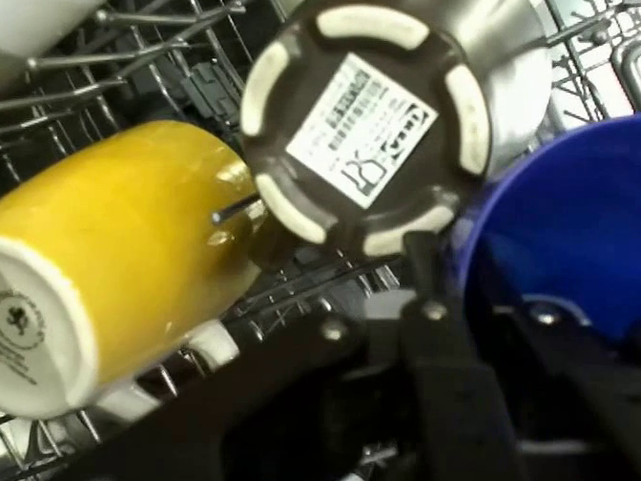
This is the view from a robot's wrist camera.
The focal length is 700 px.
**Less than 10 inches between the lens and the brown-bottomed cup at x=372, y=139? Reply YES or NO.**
YES

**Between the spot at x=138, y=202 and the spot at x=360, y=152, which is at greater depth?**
the spot at x=138, y=202

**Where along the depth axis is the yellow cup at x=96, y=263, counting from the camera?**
around 7.6 inches

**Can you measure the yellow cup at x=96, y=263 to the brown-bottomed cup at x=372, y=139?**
around 3.3 inches

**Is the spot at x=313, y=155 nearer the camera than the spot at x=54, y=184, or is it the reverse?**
the spot at x=313, y=155

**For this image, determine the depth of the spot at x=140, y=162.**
around 9.2 inches

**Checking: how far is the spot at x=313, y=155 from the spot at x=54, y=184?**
around 3.6 inches

